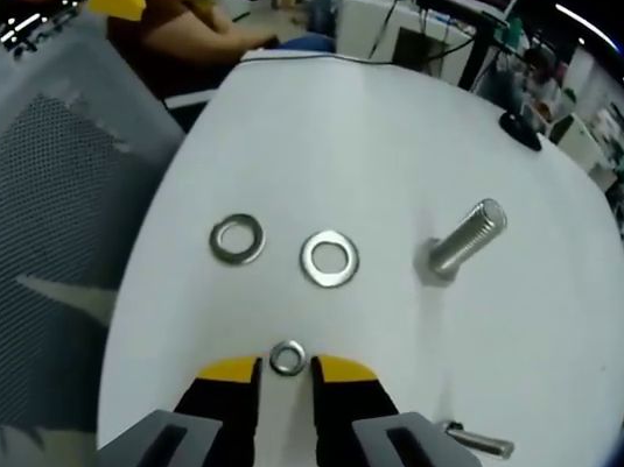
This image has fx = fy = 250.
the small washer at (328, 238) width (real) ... 35 millimetres.
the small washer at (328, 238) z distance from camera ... 153 millimetres.
